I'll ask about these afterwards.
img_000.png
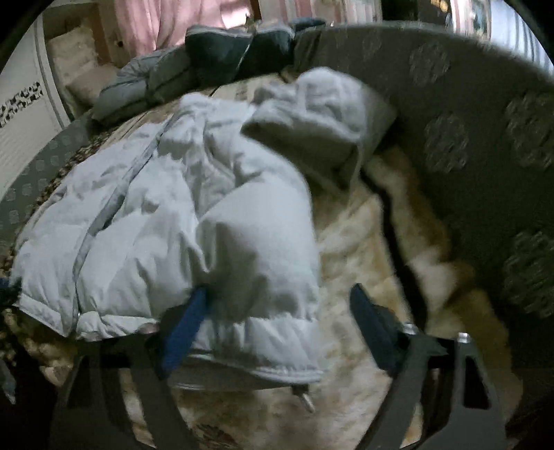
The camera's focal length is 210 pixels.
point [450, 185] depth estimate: 18 centimetres
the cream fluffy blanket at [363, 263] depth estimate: 18 centimetres
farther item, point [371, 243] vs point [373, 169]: point [373, 169]
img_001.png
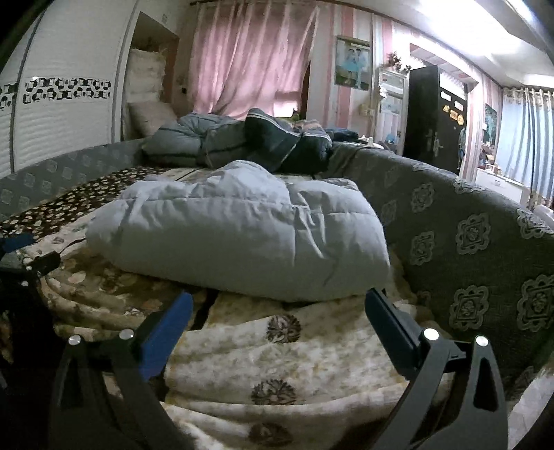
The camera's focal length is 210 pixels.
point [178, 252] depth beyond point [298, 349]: 6 centimetres
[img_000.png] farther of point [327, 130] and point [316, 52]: point [316, 52]
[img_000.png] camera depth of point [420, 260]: 15 centimetres
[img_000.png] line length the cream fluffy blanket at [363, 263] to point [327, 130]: 12 centimetres
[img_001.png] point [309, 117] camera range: 215 centimetres
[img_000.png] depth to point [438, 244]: 17 centimetres
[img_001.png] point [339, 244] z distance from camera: 31 centimetres
